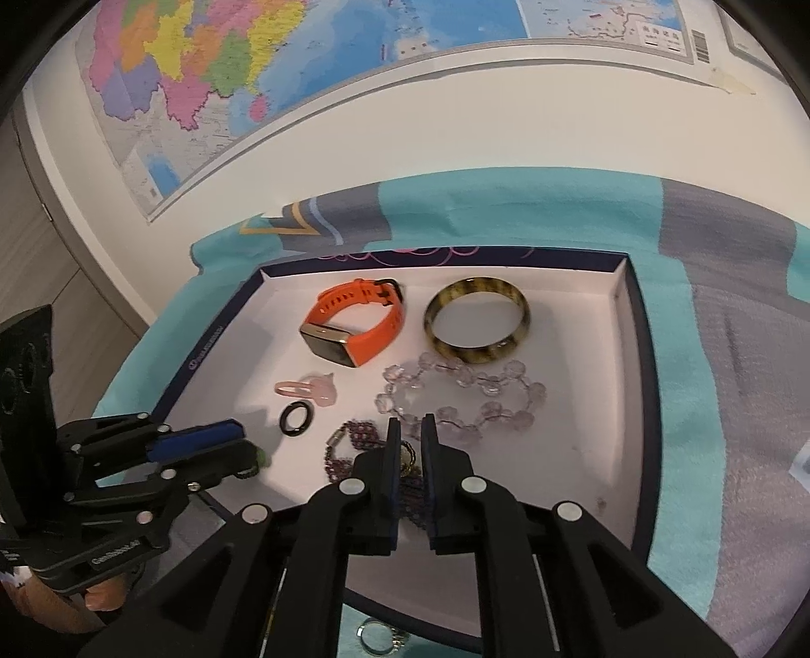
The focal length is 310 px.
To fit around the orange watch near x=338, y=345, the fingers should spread 6.8 cm.
